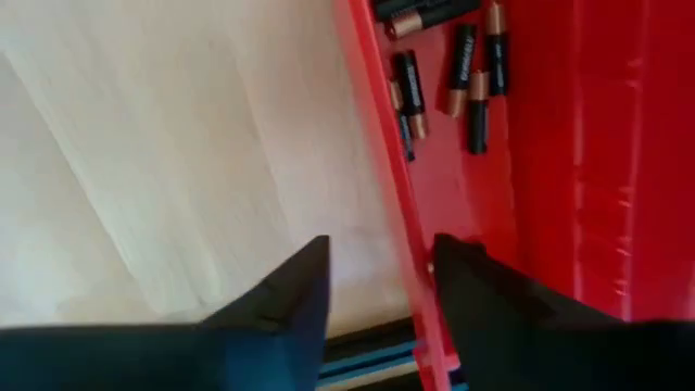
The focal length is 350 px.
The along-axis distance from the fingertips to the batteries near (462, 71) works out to 9 centimeters.
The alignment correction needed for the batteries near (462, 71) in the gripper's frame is 5 centimeters to the right and 5 centimeters up.
